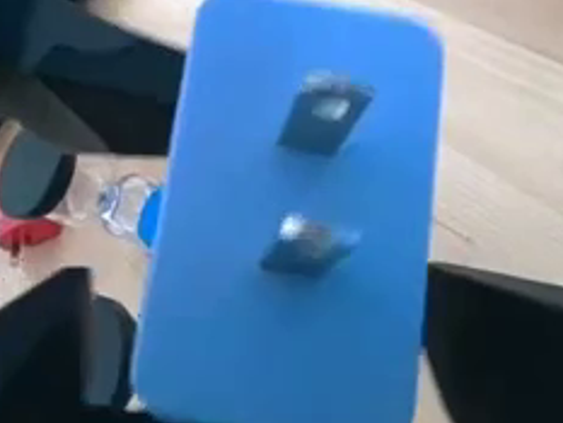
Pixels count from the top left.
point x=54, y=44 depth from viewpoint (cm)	12.8
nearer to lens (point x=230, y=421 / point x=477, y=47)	point x=230, y=421
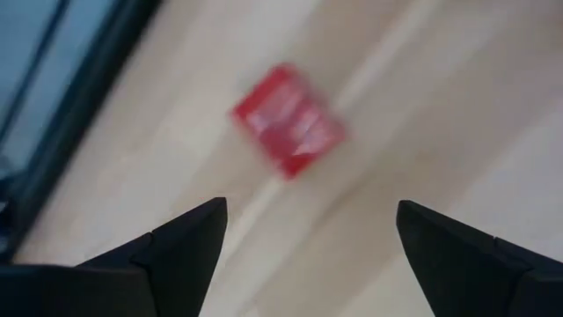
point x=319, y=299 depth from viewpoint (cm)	19.1
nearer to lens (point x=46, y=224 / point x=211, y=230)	point x=211, y=230
